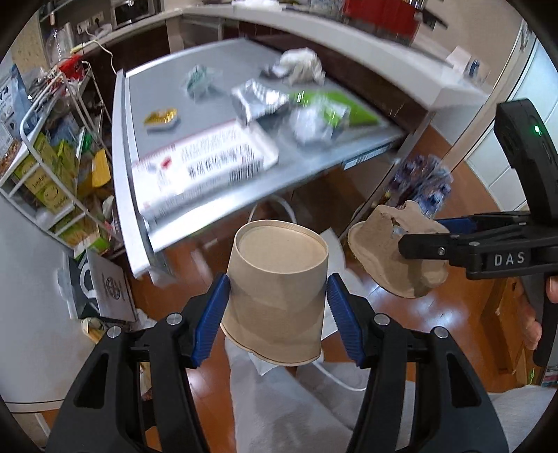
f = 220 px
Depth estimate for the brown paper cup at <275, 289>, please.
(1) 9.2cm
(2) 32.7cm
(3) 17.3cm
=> 1
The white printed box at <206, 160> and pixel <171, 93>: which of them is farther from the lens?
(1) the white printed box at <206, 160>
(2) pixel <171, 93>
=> 2
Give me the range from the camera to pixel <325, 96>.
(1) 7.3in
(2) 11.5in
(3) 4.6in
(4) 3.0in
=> 2
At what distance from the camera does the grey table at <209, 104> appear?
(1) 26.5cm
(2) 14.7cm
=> 1
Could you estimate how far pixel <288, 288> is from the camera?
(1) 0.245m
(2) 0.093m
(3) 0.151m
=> 2
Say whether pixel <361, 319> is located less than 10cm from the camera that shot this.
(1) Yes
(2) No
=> 1
